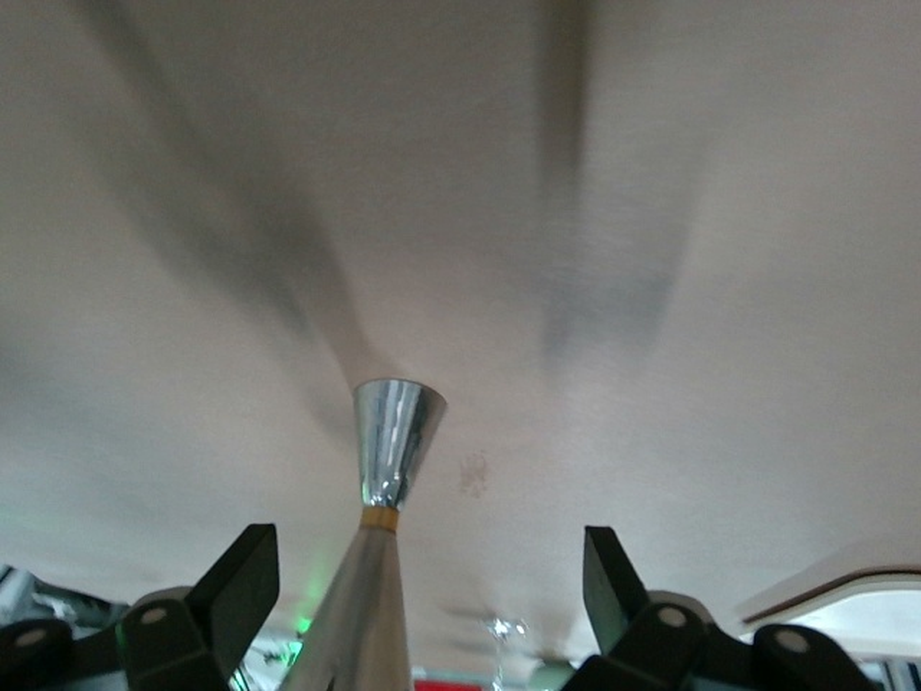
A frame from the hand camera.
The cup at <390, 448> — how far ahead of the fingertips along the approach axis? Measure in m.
0.063

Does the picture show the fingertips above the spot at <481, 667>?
yes

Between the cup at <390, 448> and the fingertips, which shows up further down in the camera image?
the fingertips

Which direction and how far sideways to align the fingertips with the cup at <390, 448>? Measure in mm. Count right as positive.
-20

